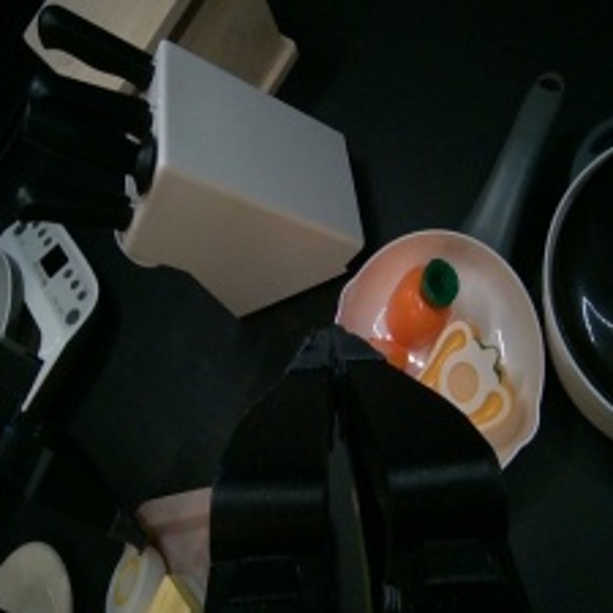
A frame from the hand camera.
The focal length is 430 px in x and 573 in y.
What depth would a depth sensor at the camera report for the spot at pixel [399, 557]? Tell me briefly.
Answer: The depth at the spot at pixel [399, 557] is 2.9 inches.
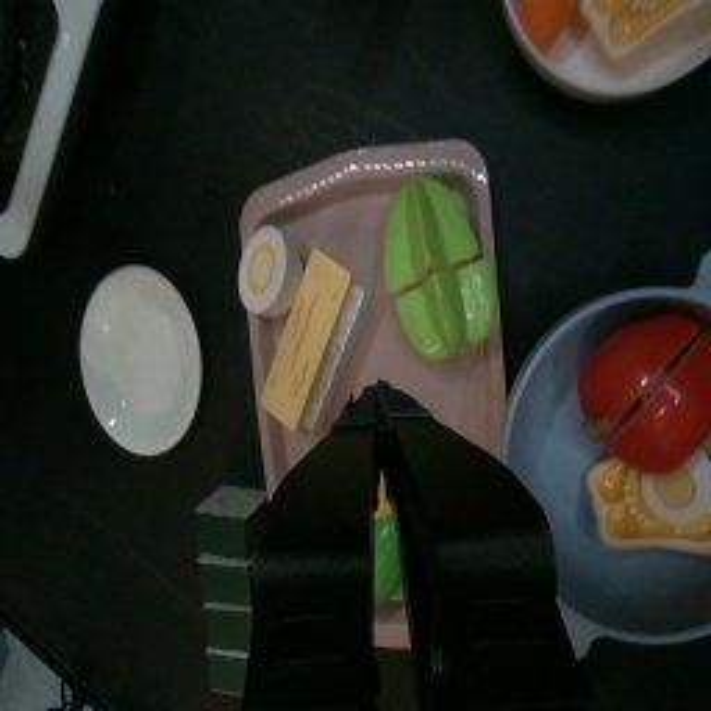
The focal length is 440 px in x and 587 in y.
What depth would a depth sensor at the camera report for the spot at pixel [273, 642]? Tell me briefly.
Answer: The depth at the spot at pixel [273, 642] is 2.7 inches.
